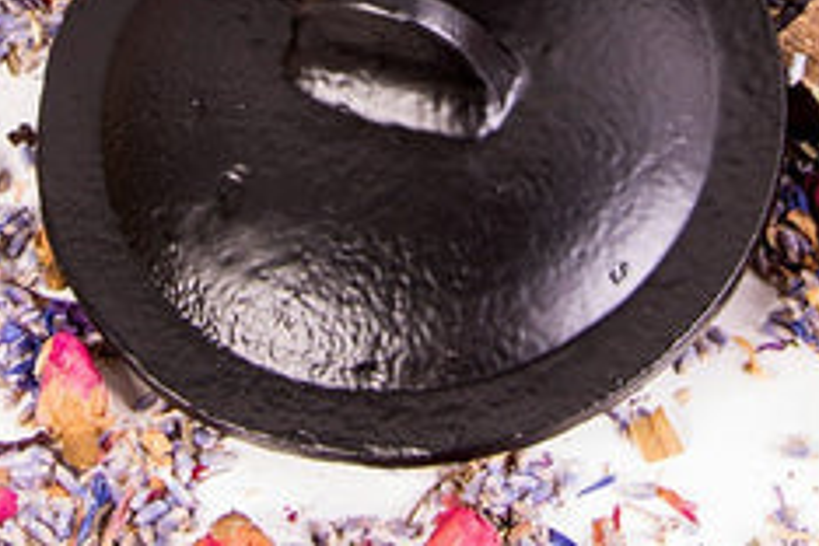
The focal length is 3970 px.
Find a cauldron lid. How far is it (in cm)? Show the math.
Location: (411, 131)
Edges: (47, 215), (775, 47)
Apparent size = sqrt((775 - 47)**2 + (215 - 47)**2) = 747 px
Physical size ~ 12.0 cm
Distance from the camera = focal length * physical size / apparent size = 3970 * 12.0 / 747 = 63.8 cm
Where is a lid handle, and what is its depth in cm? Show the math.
Location: (400, 61)
Edges: (295, 26), (516, 96)
Apparent size = sqrt((516 - 295)**2 + (96 - 26)**2) = 232 px
Physical size ~ 3.7 cm
Distance from the camera = focal length * physical size / apparent size = 3970 * 3.7 / 232 = 63.3 cm
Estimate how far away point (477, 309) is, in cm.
62.1
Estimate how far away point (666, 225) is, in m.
0.63
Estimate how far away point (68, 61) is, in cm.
65.5
